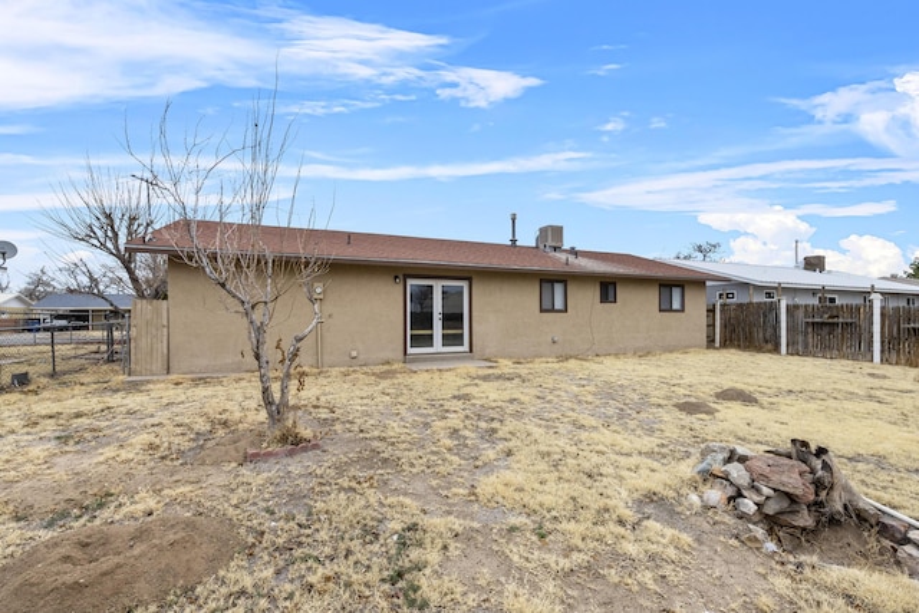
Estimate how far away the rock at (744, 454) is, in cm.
370.3
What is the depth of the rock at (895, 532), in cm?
298.4
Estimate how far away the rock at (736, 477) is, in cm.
343.1
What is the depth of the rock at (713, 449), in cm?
400.4
